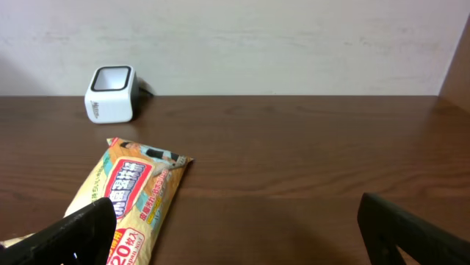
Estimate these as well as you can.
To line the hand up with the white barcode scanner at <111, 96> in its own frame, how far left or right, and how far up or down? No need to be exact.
left 24 centimetres, then down 6 centimetres

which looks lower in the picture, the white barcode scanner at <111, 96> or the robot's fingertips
the robot's fingertips

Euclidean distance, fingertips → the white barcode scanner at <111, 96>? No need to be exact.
~45 centimetres

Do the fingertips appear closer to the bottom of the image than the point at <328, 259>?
no

